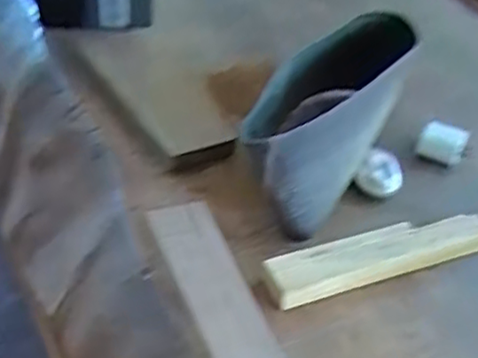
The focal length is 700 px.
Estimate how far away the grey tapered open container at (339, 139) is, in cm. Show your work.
Edges: (407, 20), (279, 222)
Real size ≈ 22.3 cm
Size in the image = √((407 - 279)² + (222 - 20)²) = 239 px
Depth = focal length × real size / size in the image = 700 × 22.3 / 239 = 65.3 cm
